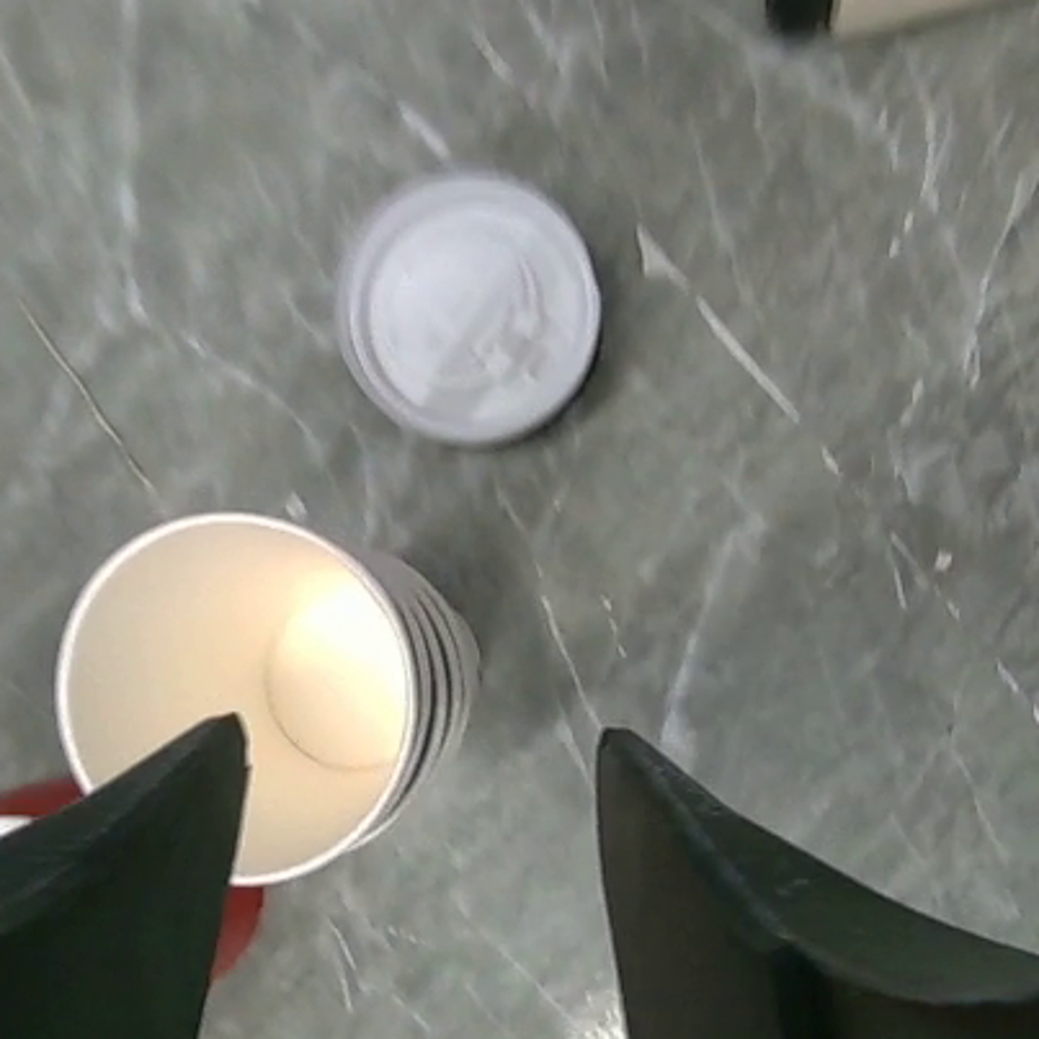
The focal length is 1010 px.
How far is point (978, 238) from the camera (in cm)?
38.0
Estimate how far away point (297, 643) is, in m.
0.340
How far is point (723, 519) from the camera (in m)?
0.397
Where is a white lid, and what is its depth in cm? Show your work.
Location: (470, 290)
Opposite edges: (469, 174), (469, 444)
Size in pixels = 444 - 174 = 270 px
True size ≈ 9.4 cm
Depth = focal length × true size / size in pixels = 1010 × 9.4 / 270 = 35.2 cm
